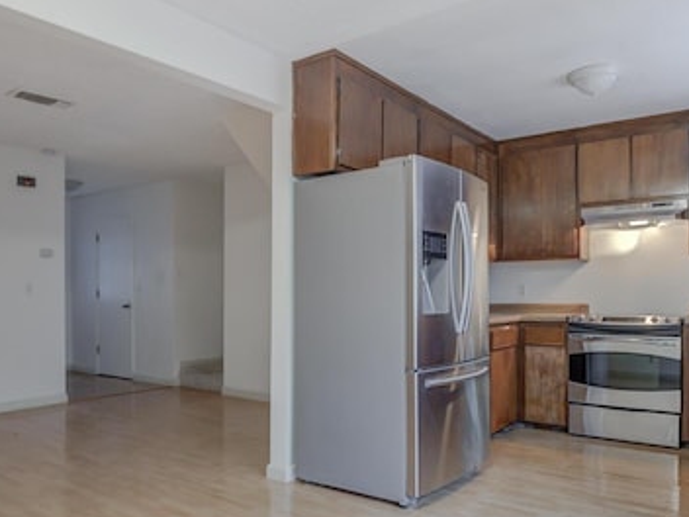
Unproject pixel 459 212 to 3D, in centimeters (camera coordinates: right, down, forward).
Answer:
(65, -25, 332)

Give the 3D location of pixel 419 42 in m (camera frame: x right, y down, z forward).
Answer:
(0.40, -1.14, 3.15)

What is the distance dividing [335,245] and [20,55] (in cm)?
209

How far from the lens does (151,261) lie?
276 inches

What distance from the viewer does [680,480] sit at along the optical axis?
335 cm

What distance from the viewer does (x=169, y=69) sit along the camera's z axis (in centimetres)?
287

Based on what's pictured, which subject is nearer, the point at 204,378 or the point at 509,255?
the point at 509,255

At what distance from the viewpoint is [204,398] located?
19.6 feet

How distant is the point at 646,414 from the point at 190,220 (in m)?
5.21

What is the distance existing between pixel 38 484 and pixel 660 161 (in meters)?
4.74

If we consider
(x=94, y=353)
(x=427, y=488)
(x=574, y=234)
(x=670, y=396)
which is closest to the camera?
(x=427, y=488)

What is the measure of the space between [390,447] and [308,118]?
1876mm

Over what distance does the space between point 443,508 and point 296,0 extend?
102 inches

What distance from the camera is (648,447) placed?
4067 millimetres

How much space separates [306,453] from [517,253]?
8.79 ft

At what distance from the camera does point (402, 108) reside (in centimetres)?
383

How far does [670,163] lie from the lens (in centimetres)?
437

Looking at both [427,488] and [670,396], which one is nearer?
[427,488]

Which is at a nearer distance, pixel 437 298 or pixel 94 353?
pixel 437 298

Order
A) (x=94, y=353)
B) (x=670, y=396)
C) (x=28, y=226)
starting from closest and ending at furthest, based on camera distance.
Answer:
(x=670, y=396) < (x=28, y=226) < (x=94, y=353)

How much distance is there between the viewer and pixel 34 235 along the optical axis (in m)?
5.70

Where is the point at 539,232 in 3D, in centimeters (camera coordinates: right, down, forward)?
(163, -21, 490)

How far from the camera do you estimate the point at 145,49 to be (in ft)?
8.93
